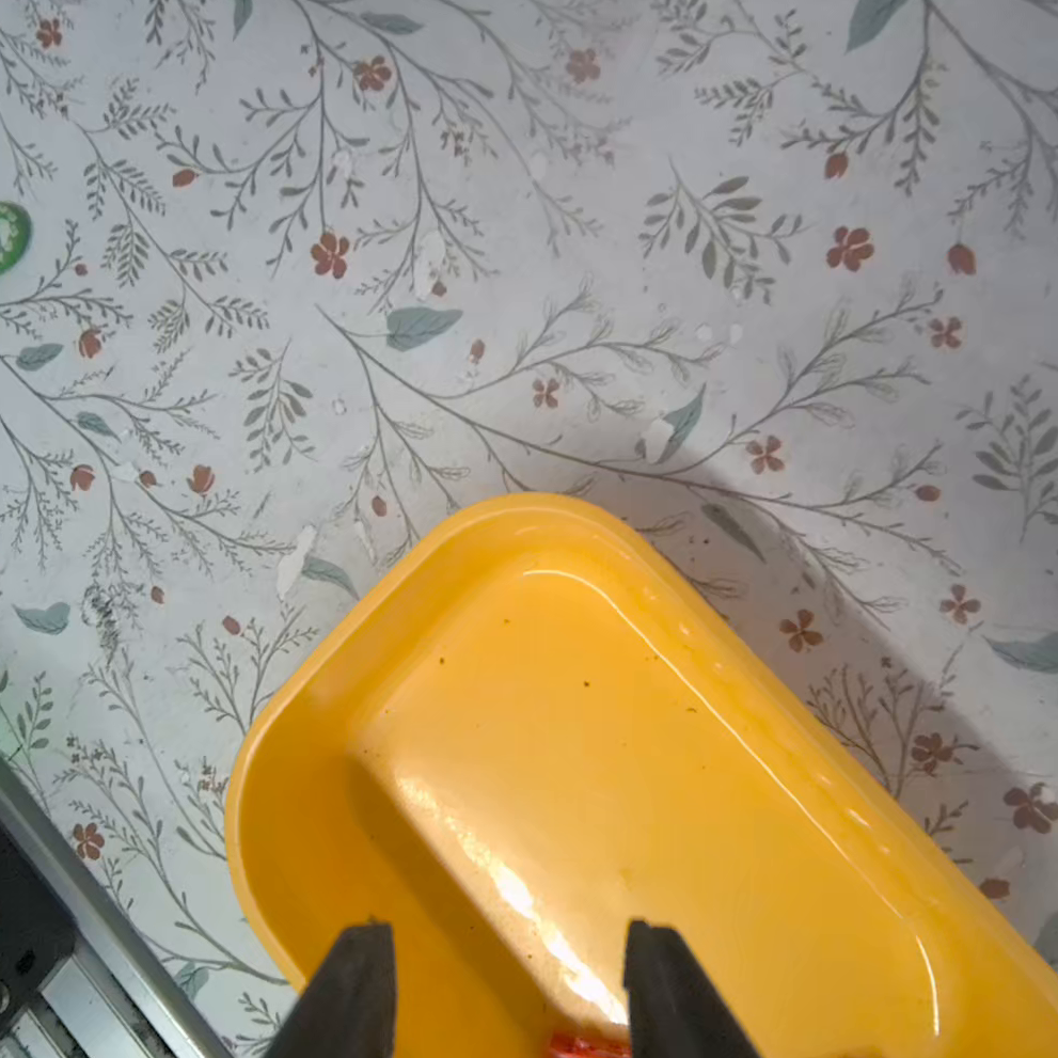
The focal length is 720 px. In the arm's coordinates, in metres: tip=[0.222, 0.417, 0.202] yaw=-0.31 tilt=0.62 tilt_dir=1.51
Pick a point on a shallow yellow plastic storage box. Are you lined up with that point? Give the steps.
Shallow yellow plastic storage box: pixel (532, 760)
Spot straight below the gripper: (594, 774)
Gap right in the image: about -0.023 m
Gap up in the image: about 0.004 m
Image right, in the arm's axes = (cos(yaw), sin(yaw)) = (cos(-0.31), sin(-0.31)) = (0.952, -0.305)
Image up, in the arm's axes = (-sin(yaw), cos(yaw)) = (0.305, 0.952)
Move = gap right * image right + gap up * image up = -0.023 * (0.952, -0.305) + 0.004 * (0.305, 0.952) = (-0.021, 0.011) m
Goal = tip + move = (0.222, 0.417) + (-0.021, 0.011) = (0.201, 0.428) m
Length of the move = sqrt((-0.021)^2 + 0.011^2) = 0.024 m
Lined up (within 0.02 m)? 0.024 >= 0.02, so no
